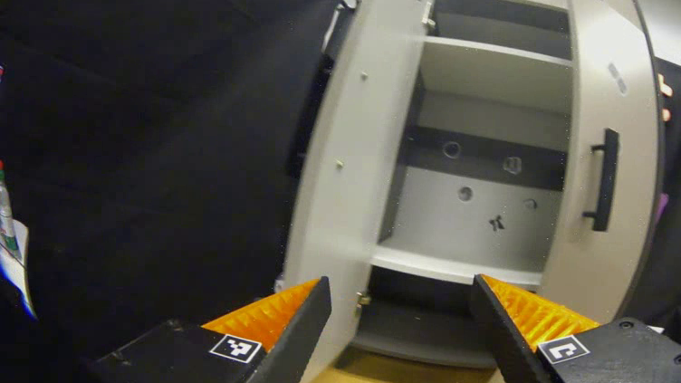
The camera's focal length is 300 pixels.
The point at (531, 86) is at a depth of 48 centimetres.
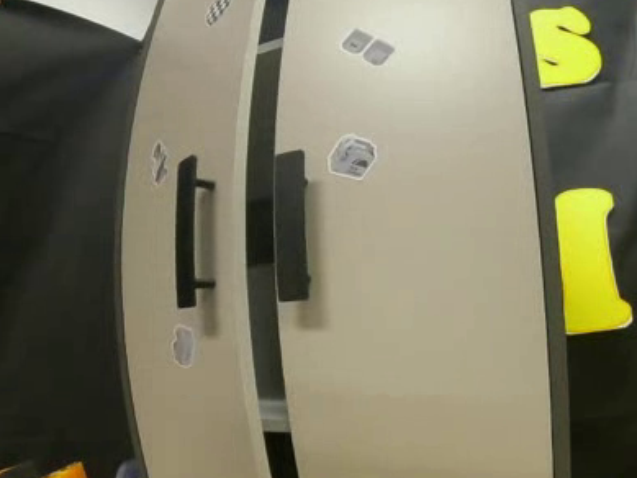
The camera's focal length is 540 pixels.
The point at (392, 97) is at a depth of 44 centimetres.
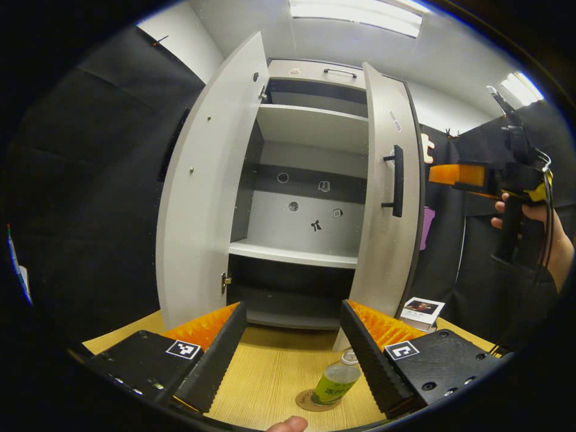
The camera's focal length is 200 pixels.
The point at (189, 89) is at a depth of 86 centimetres.
